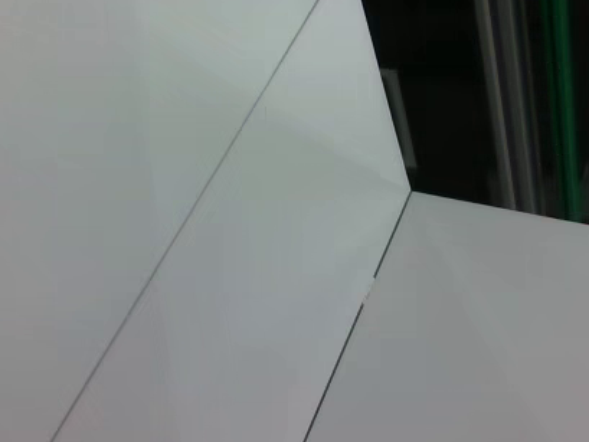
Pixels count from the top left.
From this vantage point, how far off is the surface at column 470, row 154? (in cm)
315.5 cm
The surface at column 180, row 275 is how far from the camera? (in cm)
72.2 cm
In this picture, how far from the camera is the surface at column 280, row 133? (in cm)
85.1 cm
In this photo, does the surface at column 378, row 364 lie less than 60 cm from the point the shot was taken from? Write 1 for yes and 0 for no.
0
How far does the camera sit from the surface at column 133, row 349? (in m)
0.675 m
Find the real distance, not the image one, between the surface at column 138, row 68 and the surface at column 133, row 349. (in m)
0.216 m
